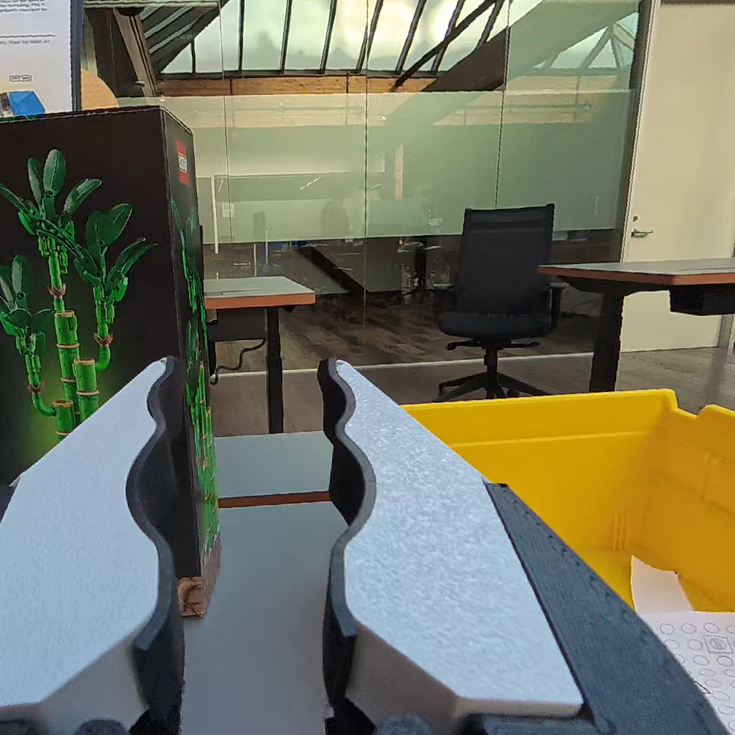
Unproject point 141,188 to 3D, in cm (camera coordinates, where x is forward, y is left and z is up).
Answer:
(26.5, 10.6, 8.2)

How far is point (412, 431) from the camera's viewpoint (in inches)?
4.27

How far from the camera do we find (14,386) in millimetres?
277

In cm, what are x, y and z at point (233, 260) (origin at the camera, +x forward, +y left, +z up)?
(409.6, 97.7, 72.7)

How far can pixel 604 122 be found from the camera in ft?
15.166

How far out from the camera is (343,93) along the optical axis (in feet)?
13.411

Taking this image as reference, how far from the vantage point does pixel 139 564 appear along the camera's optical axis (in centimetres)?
7.3

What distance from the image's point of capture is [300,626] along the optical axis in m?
0.309

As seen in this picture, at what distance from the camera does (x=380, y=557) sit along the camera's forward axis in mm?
81

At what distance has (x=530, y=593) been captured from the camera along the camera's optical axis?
0.079m

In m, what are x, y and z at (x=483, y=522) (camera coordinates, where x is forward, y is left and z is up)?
(0.089, -0.016, -0.023)

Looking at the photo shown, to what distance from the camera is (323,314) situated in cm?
445.3
